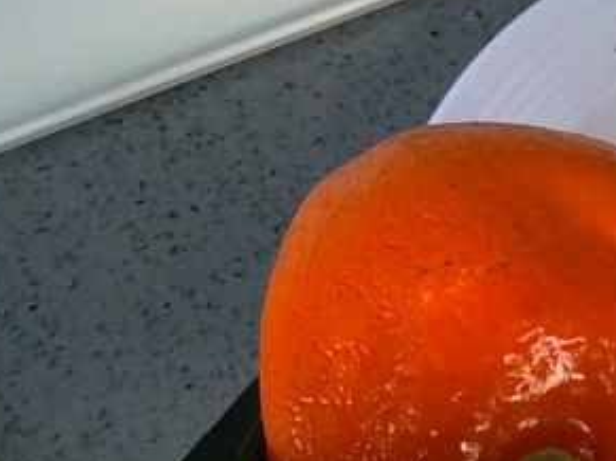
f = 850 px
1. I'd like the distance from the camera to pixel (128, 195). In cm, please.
23.0 centimeters, roughly.
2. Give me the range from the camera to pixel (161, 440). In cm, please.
Looks like 21.7 centimeters.
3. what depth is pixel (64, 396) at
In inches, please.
The camera is 8.6 inches from pixel (64, 396).
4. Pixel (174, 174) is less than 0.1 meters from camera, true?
No
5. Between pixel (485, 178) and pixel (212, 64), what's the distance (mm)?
Looks like 162 millimeters.
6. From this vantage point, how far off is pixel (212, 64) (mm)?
Somewhere near 232 millimeters.
